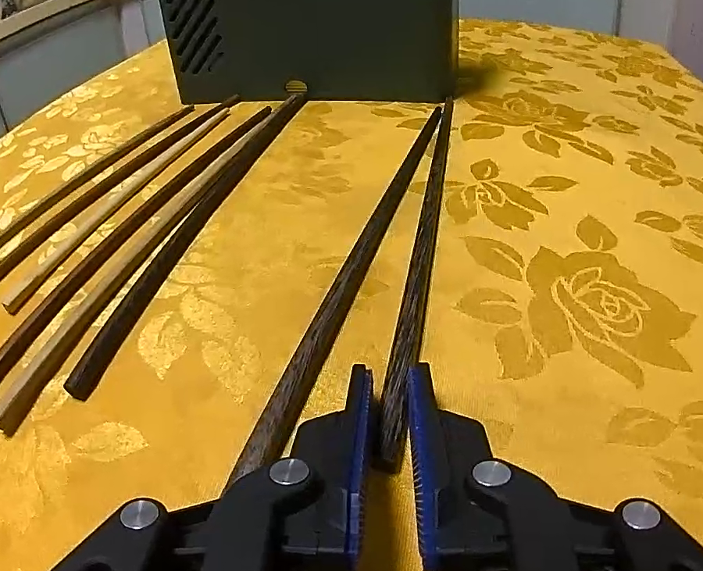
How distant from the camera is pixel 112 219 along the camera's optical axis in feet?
0.713

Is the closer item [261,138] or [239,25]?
[261,138]

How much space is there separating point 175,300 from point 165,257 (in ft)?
0.076

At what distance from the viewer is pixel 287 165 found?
0.782ft

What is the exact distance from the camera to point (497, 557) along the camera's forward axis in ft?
0.210

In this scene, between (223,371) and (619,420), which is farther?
(223,371)

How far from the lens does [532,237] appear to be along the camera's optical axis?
17.7 cm

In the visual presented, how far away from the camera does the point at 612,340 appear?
13.5cm

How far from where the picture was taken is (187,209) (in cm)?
21.4

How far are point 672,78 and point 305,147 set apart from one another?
0.333 metres

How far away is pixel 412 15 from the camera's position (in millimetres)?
252

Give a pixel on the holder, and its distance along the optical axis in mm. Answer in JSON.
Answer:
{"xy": [315, 16], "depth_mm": 268}

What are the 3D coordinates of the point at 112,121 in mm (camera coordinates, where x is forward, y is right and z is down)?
(335, -193, -128)

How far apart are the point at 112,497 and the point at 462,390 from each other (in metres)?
0.103

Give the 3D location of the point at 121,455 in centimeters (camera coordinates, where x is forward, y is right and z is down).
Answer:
(12.1, -6.7, 4.9)

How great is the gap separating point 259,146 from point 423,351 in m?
0.164

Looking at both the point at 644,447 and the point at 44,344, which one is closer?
the point at 644,447

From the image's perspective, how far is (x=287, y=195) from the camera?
21.6 cm
